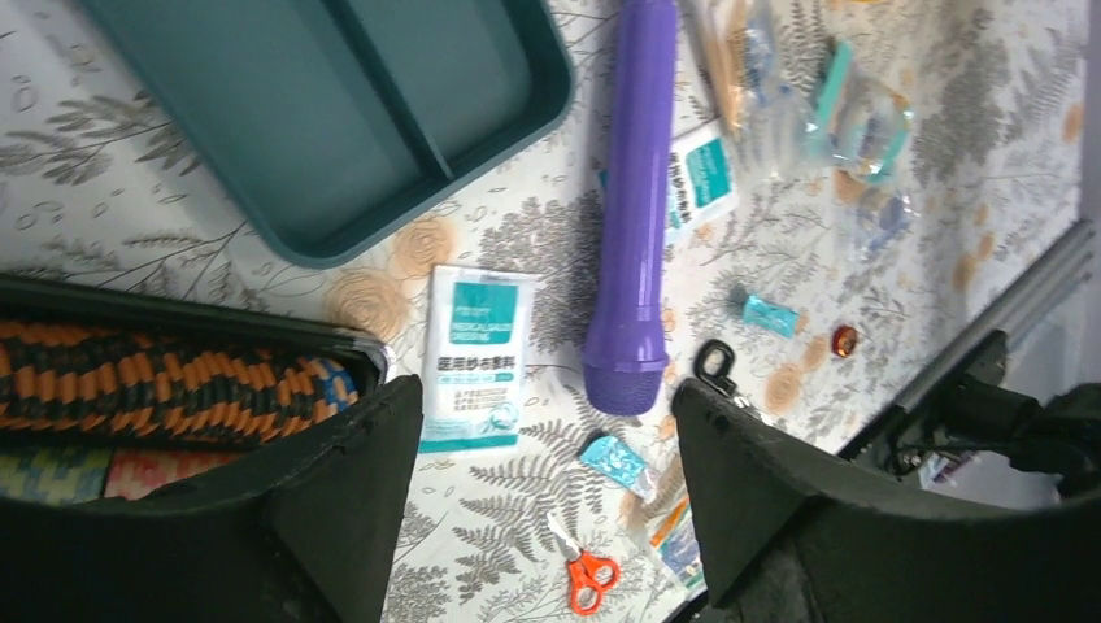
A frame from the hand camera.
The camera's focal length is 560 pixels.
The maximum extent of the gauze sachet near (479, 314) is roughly 0.100 metres.
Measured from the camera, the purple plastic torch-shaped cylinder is 0.295 metres away.
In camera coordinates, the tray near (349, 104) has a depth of 0.239 metres.
